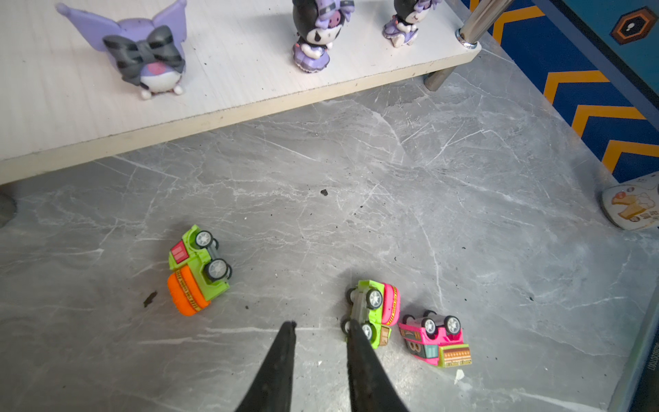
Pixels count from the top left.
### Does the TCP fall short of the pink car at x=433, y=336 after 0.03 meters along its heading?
Yes.

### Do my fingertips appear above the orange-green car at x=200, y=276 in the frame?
No.

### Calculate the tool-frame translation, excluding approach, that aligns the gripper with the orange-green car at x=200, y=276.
Aligning the claw with the orange-green car at x=200, y=276 in the tool frame takes 0.080 meters left and 0.024 meters down.

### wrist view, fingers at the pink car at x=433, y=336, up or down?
Going by the hand-eye camera, the hand must shift toward the pink car at x=433, y=336 down.

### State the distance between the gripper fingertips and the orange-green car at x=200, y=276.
Measured from the fingertips, the orange-green car at x=200, y=276 is 0.100 meters away.

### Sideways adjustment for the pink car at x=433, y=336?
The side-to-side move that centers the gripper on the pink car at x=433, y=336 is 0.090 meters right.

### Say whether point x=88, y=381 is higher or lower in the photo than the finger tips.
In the photo, point x=88, y=381 appears lower than the finger tips.

